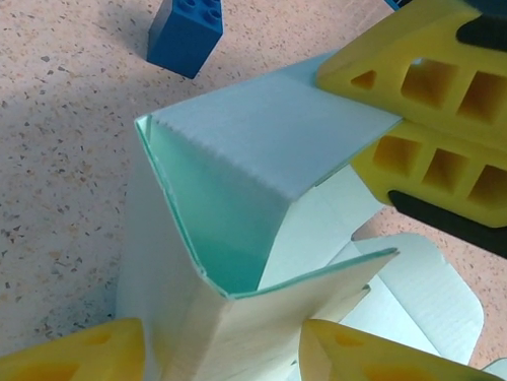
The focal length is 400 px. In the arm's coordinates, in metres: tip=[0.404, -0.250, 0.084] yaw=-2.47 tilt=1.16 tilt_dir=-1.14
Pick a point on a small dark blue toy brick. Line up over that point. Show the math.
Small dark blue toy brick: pixel (186, 32)
Spot straight below the gripper: (221, 339)
Gap right in the picture ≈ -0.003 m
Gap up in the picture ≈ 0.176 m
Picture right, in the arm's axes = (cos(yaw), sin(yaw)) = (cos(-2.47), sin(-2.47)) = (-0.783, -0.622)
Picture up, in the arm's axes = (-sin(yaw), cos(yaw)) = (0.622, -0.783)
Move = gap right * picture right + gap up * picture up = -0.003 * (-0.783, -0.622) + 0.176 * (0.622, -0.783) = (0.112, -0.136) m
Goal = tip + move = (0.404, -0.250) + (0.112, -0.136) = (0.516, -0.386) m
Distance to move = sqrt(0.112^2 + (-0.136)^2) = 0.176 m
Lined up already (within 0.02 m)? 0.176 >= 0.02, so no
